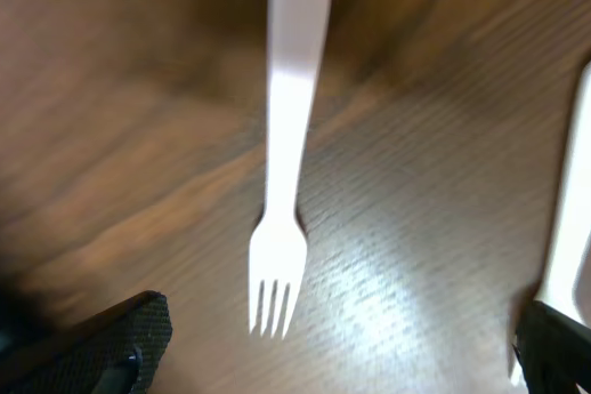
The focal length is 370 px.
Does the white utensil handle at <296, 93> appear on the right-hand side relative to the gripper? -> no
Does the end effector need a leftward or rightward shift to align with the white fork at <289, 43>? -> My answer: left.
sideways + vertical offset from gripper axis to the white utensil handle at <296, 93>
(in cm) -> Shift 1.9 cm left and 4.4 cm up.
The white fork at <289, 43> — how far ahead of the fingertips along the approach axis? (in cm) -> Still 8.7 cm.
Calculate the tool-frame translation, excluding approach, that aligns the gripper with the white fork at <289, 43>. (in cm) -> Move the gripper 2.1 cm left and 6.3 cm up.
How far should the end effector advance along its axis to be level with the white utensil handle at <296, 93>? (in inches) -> Roughly 3.3 in ahead of the tips.
